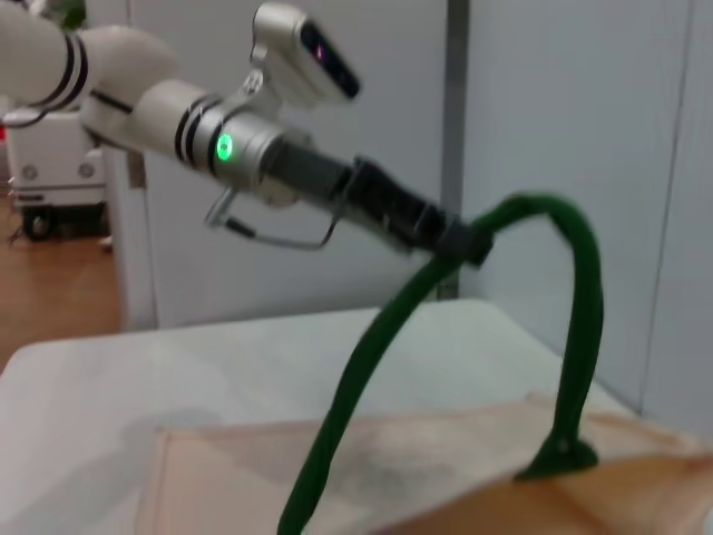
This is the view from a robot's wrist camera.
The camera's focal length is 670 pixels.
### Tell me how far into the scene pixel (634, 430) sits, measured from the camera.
Around 56.3 centimetres.

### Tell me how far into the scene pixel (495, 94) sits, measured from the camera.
Around 78.7 centimetres.

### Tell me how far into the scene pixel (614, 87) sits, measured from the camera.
Around 58.2 centimetres.

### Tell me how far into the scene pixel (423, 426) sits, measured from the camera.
Around 58.3 centimetres.

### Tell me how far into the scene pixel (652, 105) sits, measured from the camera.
Around 54.0 centimetres.

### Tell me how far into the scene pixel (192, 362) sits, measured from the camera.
Around 71.7 centimetres.

